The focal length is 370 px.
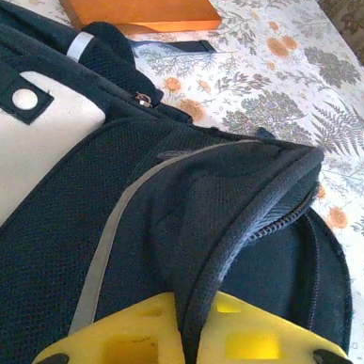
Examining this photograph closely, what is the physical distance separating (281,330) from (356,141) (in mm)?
539

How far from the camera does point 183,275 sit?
7.9 cm

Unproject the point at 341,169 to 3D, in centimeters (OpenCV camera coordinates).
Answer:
(21.5, -1.7, 49.3)

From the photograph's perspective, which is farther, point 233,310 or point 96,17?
point 96,17

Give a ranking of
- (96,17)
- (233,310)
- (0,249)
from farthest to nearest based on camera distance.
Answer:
(96,17), (0,249), (233,310)

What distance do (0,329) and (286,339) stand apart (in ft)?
0.445

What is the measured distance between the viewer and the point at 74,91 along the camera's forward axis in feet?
0.760

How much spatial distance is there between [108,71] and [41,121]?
0.343ft

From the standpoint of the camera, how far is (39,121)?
21.6cm

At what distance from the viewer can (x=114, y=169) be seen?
20.9 cm

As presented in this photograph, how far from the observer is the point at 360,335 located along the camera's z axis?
37.3 cm

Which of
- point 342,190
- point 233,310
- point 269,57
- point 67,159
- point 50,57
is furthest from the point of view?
point 269,57

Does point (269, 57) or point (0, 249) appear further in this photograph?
point (269, 57)

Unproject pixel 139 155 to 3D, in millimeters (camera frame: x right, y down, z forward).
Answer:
(-25, -16, 216)

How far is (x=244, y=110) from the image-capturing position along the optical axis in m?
0.462

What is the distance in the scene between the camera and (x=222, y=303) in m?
0.084

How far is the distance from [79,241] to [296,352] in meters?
0.138

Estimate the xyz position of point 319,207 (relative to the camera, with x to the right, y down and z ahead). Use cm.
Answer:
(16.4, 3.0, 43.7)

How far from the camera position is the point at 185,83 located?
1.430ft

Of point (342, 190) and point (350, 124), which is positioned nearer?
point (342, 190)

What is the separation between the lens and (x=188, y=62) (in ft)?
1.499

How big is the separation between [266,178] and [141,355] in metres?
0.049
